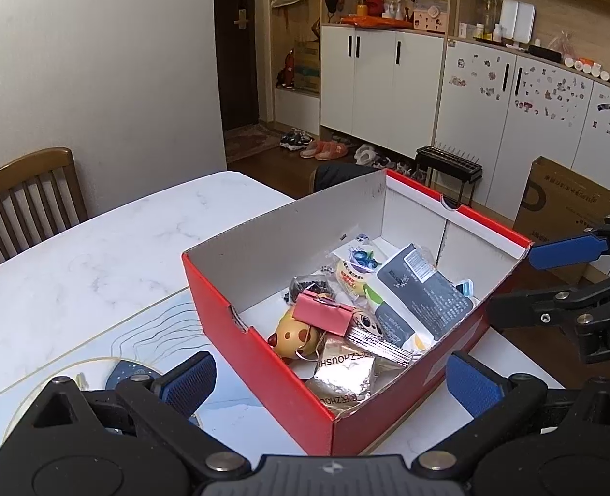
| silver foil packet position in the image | <348, 374> |
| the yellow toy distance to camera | 31.2 cm |
